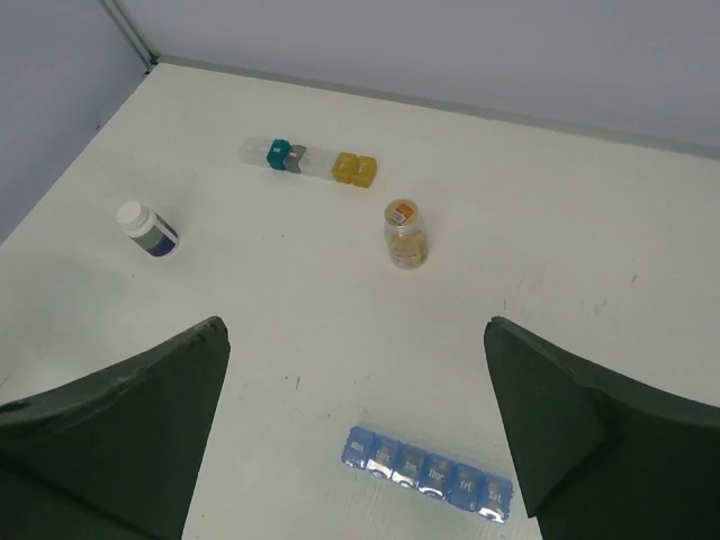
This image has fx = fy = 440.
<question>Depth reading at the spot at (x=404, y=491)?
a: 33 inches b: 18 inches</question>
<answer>b</answer>
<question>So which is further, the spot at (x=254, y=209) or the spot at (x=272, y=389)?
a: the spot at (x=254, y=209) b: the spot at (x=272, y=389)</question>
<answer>a</answer>
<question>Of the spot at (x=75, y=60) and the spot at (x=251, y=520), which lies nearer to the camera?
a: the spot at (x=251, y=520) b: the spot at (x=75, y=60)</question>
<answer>a</answer>
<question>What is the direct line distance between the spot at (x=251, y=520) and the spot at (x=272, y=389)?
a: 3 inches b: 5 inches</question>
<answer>b</answer>
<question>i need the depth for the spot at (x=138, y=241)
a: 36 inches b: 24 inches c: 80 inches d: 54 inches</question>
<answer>b</answer>
